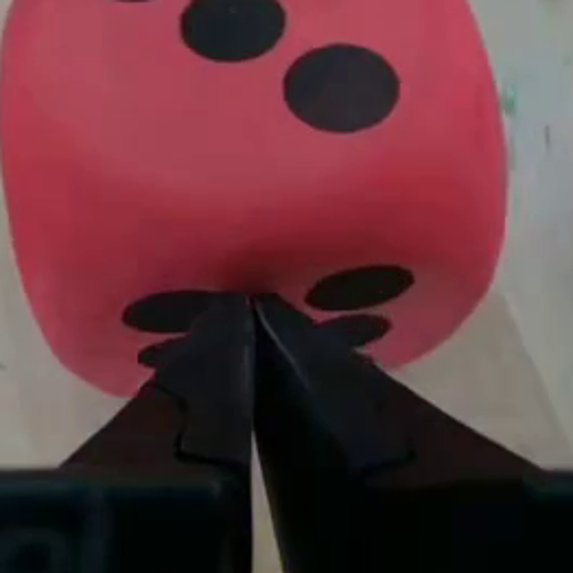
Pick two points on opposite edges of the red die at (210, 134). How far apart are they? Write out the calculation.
Actual span: about 7.4 cm
Edge pixels: (3, 156), (495, 104)
Span in pixels = sqrt((495 - 3)^2 + (156 - 104)^2) = 495 px
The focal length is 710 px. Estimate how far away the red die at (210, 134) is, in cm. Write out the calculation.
Depth = focal length * actual span / span in pixels = 710 * 7.4 / 495 = 10.6 cm
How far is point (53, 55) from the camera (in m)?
0.108
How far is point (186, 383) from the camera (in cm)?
7.4
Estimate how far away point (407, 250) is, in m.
0.106
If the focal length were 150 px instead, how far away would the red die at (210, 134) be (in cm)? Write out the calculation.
Depth = focal length * actual span / span in pixels = 150 * 7.4 / 495 = 2.2 cm
